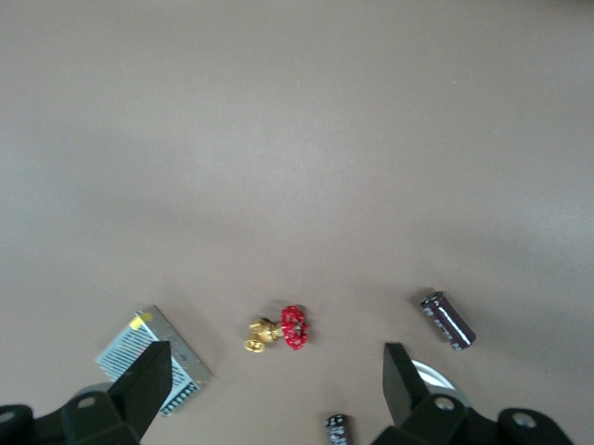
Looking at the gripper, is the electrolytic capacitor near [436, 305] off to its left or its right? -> I'd say right.
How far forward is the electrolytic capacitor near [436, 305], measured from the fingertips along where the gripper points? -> About 22.6 centimetres.
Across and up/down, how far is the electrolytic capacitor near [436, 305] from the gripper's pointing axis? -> The gripper should go 16.0 centimetres right and 4.4 centimetres down.
